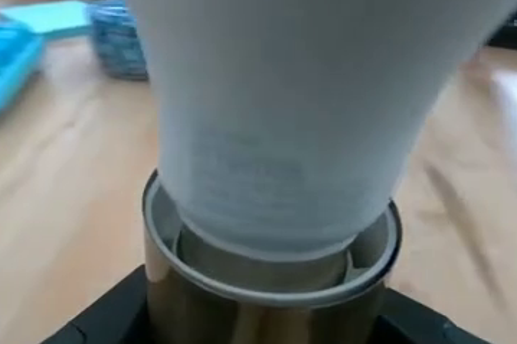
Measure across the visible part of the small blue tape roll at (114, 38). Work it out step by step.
Real size: about 4.8 cm
Edges: (104, 1), (126, 78)
Apparent size = sqrt((126 - 104)^2 + (78 - 1)^2) = 80 px
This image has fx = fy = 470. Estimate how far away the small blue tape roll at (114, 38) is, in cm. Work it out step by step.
Depth = focal length * real size / apparent size = 470 * 4.8 / 80 = 28.2 cm
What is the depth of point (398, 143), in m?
0.05
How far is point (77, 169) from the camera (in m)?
0.21
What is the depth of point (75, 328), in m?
0.07
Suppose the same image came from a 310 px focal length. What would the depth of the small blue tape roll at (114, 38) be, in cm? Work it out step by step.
Depth = focal length * real size / apparent size = 310 * 4.8 / 80 = 18.6 cm
